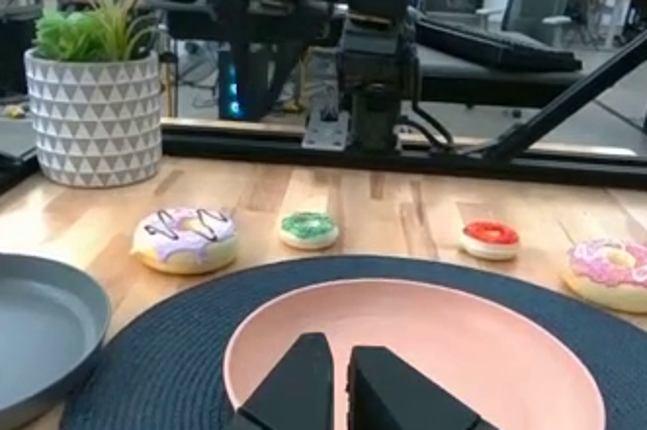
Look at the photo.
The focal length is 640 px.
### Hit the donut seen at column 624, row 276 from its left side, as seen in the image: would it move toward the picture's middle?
no

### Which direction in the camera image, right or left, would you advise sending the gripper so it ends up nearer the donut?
right

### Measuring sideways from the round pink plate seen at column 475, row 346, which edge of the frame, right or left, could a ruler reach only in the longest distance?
left

